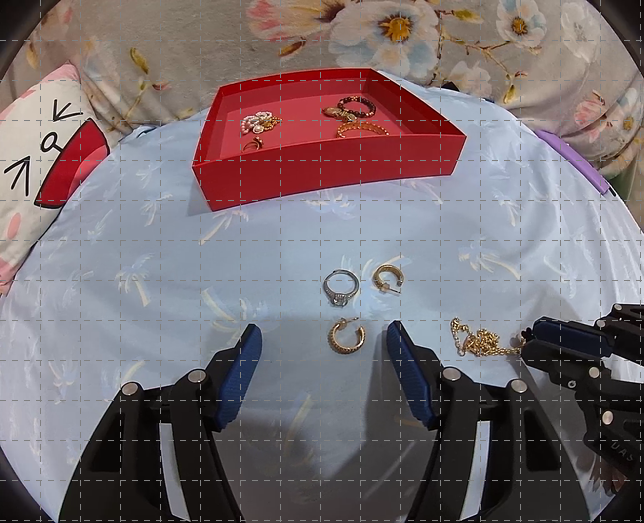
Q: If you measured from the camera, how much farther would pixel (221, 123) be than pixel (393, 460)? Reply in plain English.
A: It's 0.188 m deeper.
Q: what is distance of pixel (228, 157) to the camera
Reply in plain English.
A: Looks like 0.157 m.
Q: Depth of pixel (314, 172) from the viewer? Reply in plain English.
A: Maybe 0.188 m.
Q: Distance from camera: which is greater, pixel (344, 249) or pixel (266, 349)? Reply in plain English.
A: Pixel (344, 249) is deeper.
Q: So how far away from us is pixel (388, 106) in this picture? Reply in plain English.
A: Close to 0.301 m.
